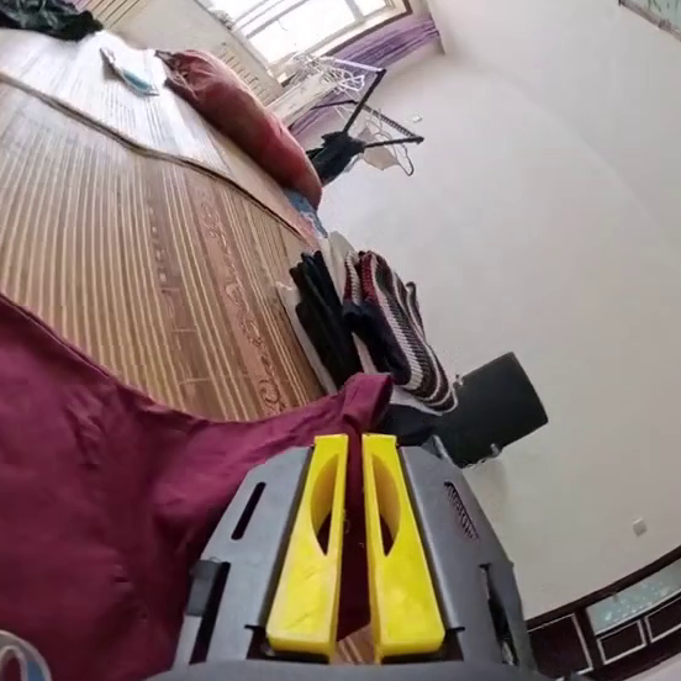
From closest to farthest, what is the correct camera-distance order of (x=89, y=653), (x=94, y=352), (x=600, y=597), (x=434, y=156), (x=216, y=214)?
(x=89, y=653) → (x=94, y=352) → (x=216, y=214) → (x=600, y=597) → (x=434, y=156)

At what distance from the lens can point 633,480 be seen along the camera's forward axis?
2.05m

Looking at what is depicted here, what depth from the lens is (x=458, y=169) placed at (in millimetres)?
3179

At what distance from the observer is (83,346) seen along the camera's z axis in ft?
0.88

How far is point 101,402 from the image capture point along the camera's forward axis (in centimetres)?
24.2

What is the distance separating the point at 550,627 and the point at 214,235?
3.68 m

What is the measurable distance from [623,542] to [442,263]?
294.1 centimetres

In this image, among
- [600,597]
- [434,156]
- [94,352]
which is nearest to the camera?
[94,352]

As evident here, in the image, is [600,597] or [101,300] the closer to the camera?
[101,300]

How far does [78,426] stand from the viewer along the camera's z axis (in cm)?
21.3

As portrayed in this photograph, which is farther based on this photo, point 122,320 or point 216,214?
point 216,214

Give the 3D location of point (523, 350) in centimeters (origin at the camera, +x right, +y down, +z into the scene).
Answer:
(150.8, 2.2, 266.7)

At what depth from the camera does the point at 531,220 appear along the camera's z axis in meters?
2.80

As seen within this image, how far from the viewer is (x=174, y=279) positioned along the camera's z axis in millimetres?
431

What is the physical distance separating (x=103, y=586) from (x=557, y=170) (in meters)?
3.83

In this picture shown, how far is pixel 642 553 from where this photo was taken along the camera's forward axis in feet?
6.08

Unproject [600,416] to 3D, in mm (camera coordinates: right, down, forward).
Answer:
(2100, 484, 2291)

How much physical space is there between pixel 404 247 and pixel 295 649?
11.319 ft

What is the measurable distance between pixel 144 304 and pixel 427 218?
10.687ft

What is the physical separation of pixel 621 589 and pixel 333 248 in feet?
11.56

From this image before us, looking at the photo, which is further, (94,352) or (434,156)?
(434,156)

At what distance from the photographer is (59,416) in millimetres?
205

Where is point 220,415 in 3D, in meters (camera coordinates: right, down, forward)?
(-0.131, 0.075, 0.356)
